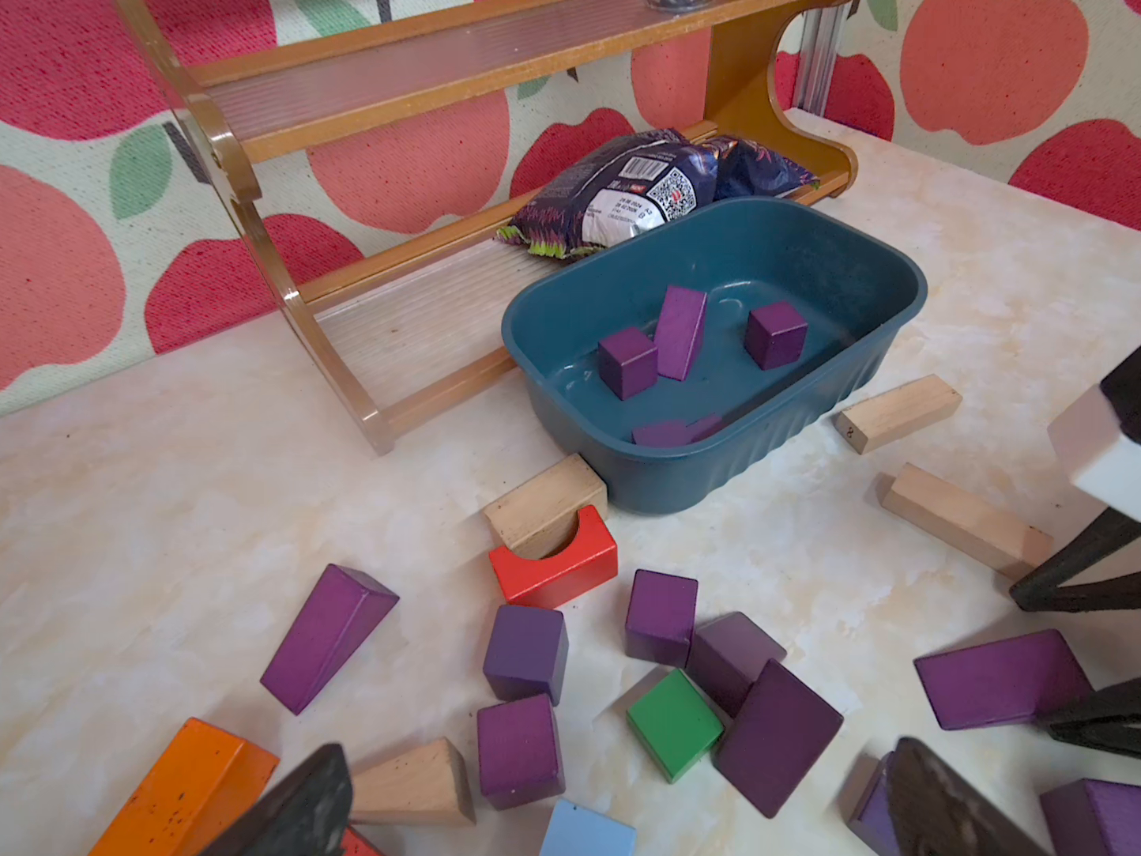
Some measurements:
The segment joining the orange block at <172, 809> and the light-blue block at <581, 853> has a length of 15.1 cm.
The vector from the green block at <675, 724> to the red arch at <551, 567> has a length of 8.4 cm.
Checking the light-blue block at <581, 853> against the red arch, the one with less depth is the light-blue block.
